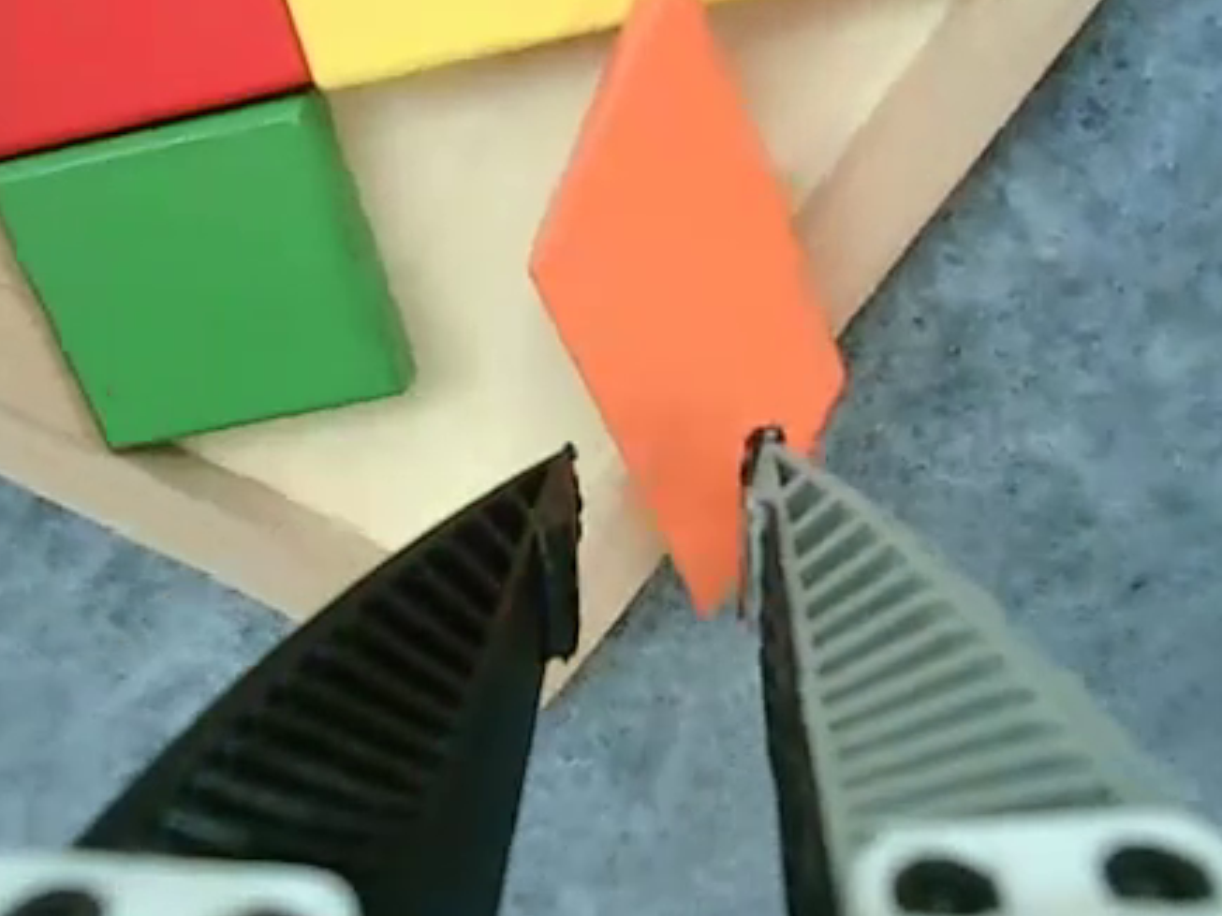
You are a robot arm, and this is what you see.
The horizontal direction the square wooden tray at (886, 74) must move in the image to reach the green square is left.
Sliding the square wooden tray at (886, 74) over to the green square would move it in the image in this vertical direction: down.
